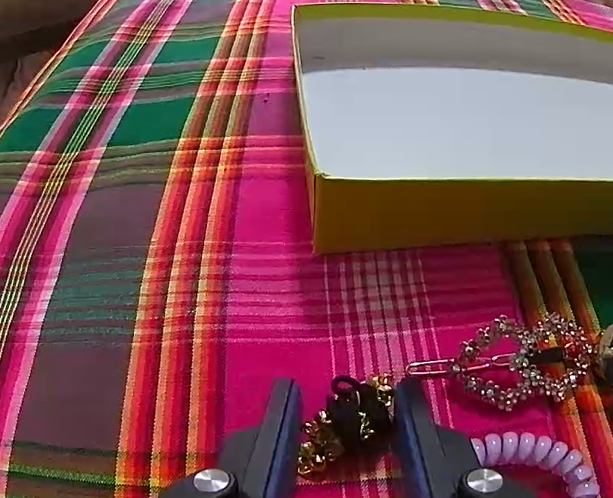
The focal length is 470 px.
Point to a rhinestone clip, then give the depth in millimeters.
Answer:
(521, 362), 126 millimeters

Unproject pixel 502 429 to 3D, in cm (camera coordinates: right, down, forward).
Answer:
(5.6, 5.2, 11.8)

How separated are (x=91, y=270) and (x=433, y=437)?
0.128 metres

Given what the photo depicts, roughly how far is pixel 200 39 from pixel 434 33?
0.473ft

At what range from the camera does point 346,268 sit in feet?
0.510

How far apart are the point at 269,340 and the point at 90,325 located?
6.1 centimetres

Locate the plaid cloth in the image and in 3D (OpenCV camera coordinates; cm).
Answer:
[91, 234], at (-8.3, -0.6, 16.6)

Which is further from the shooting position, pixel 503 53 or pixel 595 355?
pixel 503 53

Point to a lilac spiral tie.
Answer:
(537,460)

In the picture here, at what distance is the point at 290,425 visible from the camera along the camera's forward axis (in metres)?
0.099

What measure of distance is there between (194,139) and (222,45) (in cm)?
9.9

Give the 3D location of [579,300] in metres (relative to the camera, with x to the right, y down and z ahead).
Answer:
(0.097, 0.018, 0.145)

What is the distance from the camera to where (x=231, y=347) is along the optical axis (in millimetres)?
137

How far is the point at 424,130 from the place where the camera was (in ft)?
0.666

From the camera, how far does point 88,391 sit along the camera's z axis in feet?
0.416

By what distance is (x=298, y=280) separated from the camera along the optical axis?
153mm

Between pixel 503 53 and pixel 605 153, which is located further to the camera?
pixel 503 53

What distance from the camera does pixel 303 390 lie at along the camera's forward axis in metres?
0.129

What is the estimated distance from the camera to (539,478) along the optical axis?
10.6 cm

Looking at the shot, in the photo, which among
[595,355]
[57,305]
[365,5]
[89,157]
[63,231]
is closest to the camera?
[595,355]

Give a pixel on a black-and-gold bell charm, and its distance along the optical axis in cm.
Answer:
[345,423], 11.8 cm
